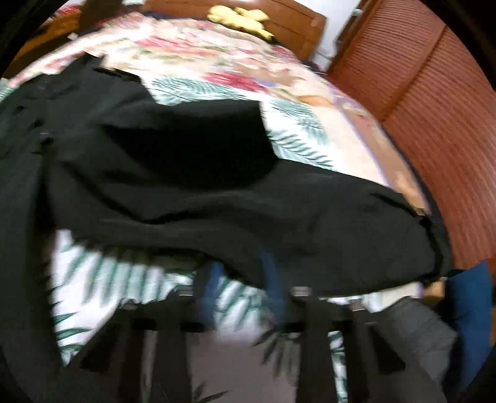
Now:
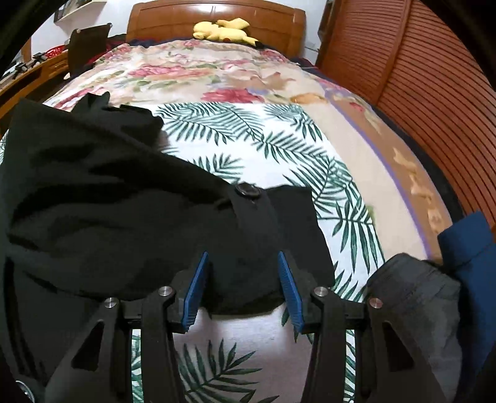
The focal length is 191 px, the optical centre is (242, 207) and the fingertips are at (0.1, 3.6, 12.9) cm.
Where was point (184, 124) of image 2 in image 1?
[177, 99]
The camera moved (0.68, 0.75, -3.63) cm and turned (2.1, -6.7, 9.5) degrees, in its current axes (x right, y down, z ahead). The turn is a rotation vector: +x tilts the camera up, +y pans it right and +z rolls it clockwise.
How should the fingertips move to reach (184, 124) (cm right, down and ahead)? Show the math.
In image 1: (177, 99)
Lens distortion: too large to triangulate
Depth ≈ 26.0 cm
Right of the camera ≈ -8.7 cm
Down from the camera ≈ -12.5 cm
From the fingertips = (right, down, depth) - fingertips = (-8.7, -12.5, 26.0) - (0.1, 3.6, 12.9) = (-8.8, -16.1, 13.1) cm
Is that point where the fingertips would close? no
